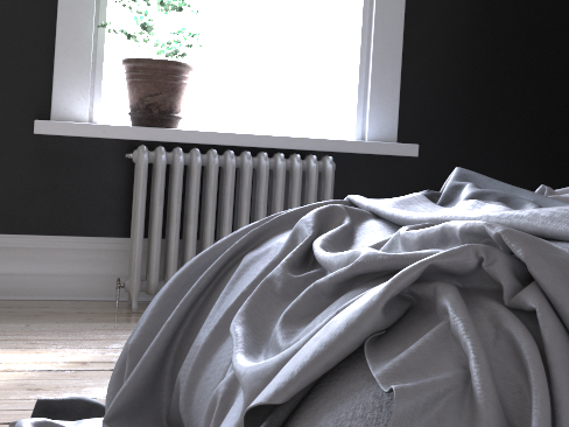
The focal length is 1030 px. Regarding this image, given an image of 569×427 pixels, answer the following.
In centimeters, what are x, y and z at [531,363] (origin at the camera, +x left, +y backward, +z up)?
(-37, -155, -23)

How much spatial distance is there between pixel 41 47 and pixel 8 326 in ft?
4.96

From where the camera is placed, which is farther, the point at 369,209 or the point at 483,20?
the point at 483,20

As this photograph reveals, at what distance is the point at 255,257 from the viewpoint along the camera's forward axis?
9.31ft

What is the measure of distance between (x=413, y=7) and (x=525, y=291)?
439 centimetres

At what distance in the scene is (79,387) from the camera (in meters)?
3.65

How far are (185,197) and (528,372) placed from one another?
4.03 m

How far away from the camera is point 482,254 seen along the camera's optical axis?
5.75ft

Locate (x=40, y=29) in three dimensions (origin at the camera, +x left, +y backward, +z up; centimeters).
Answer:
(124, -542, 94)

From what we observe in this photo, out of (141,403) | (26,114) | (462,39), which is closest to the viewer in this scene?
(141,403)

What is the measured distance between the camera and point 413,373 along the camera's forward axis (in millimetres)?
1617

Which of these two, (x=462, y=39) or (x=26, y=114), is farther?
(x=462, y=39)

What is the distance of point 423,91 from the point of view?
5.91 metres

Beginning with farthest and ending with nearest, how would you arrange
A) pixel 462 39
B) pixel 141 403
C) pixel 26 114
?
pixel 462 39 > pixel 26 114 > pixel 141 403

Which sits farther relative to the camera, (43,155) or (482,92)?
(482,92)

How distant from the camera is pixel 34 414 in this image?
312 cm

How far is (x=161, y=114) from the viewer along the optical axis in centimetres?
529

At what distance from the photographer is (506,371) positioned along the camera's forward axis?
5.25ft

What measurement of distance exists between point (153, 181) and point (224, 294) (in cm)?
271

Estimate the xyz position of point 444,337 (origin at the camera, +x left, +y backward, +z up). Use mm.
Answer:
(-257, -1656, -199)

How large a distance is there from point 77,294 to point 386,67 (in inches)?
80.3

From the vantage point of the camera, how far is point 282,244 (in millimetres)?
2806

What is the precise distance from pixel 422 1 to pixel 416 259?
4201 mm
